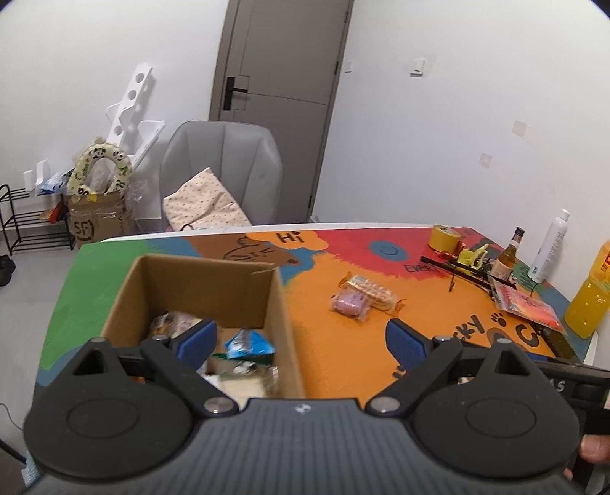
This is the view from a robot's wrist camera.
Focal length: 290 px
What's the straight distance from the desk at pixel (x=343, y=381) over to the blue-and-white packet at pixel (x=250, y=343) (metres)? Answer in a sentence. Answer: A straight line from the desk at pixel (x=343, y=381) to the blue-and-white packet at pixel (x=250, y=343) would be 0.119 m long.
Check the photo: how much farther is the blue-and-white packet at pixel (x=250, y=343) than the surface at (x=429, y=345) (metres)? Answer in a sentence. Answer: From the viewpoint, the blue-and-white packet at pixel (x=250, y=343) is farther than the surface at (x=429, y=345) by approximately 0.172 m.
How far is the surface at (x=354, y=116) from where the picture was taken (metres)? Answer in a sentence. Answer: The distance between the lens and the surface at (x=354, y=116) is 1.665 m.
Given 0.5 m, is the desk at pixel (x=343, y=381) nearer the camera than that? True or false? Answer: True.
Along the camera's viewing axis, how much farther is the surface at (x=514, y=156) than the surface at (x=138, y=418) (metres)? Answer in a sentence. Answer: Relative to the surface at (x=138, y=418), the surface at (x=514, y=156) is further back by 0.709 m.
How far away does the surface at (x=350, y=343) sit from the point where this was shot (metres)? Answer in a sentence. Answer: From the viewpoint of this photo, the surface at (x=350, y=343) is 0.360 m away.
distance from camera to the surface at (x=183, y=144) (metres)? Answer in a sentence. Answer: The z-distance from the camera to the surface at (x=183, y=144) is 0.944 m.
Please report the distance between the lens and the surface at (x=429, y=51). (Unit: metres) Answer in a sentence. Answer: The range from the camera to the surface at (x=429, y=51) is 1.007 m.
